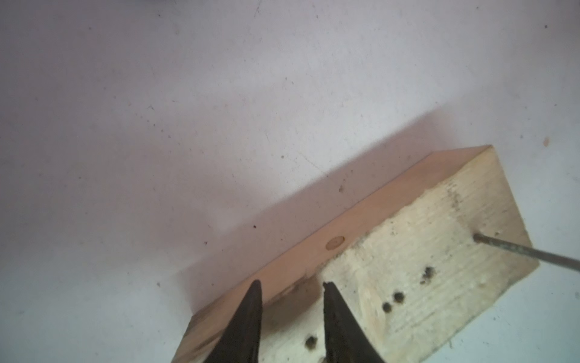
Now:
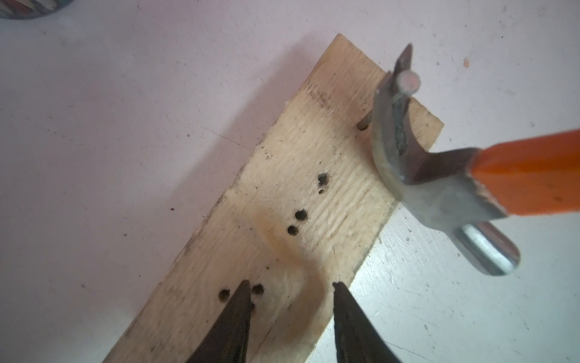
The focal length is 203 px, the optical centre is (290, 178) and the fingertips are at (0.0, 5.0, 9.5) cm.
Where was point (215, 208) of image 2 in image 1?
[332, 261]
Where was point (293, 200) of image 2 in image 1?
[397, 280]
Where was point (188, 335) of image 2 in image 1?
out of view
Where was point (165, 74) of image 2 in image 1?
[272, 89]
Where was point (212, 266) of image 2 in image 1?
[311, 311]
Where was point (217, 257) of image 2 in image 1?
[317, 305]
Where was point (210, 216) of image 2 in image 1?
[325, 265]
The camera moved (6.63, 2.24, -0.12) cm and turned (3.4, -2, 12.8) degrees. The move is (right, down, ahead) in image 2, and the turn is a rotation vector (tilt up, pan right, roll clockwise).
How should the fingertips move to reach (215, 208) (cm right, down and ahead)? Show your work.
Same point in image 1: (332, 261)
Lens distortion: small
With the camera's turn undone = (332, 261) rotated by (-3.4, 2, -12.8) degrees = (360, 263)
Parallax in x = 360 - 215 = 145 px
Pixels from centre = 360 - 290 = 70 px
Depth = (focal length * move right - pixels from centre * move ahead) / parallax = (203 * 6.63 - 70 * (-0.12)) / 145 = (1345.89 - (-8.4)) / 145 = 1354.29 / 145 = 9.3 cm
Right of the camera = (x - centre x) * depth / focal length = (215 - 290) * 9.3 / 203 = -3.4 cm
Down from the camera = (y - centre y) * depth / focal length = (208 - 178) * 9.3 / 203 = 1.4 cm
From the fingertips = (right, down, depth) - fingertips = (-3.4, 1.4, 9.3) - (0.0, 5.0, 9.5) = (-3.4, -3.6, -0.2) cm
Would the fingertips close on that exact spot? no
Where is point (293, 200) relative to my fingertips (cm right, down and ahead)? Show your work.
Same point in image 1: (397, 280)
Lens distortion: small
With the camera's turn undone = (397, 280) rotated by (-3.4, 2, -12.8) degrees = (432, 269)
Parallax in x = 432 - 293 = 139 px
Pixels from centre = 432 - 290 = 142 px
Depth = (focal length * move right - pixels from centre * move ahead) / parallax = (203 * 6.63 - 142 * (-0.12)) / 139 = (1345.89 - (-17.04)) / 139 = 1362.93 / 139 = 9.8 cm
Right of the camera = (x - centre x) * depth / focal length = (293 - 290) * 9.8 / 203 = 0.1 cm
Down from the camera = (y - centre y) * depth / focal length = (200 - 178) * 9.8 / 203 = 1.1 cm
From the fingertips = (right, down, depth) - fingertips = (0.1, 1.1, 9.8) - (0.0, 5.0, 9.5) = (0.1, -3.9, 0.3) cm
Would the fingertips close on that exact spot? no
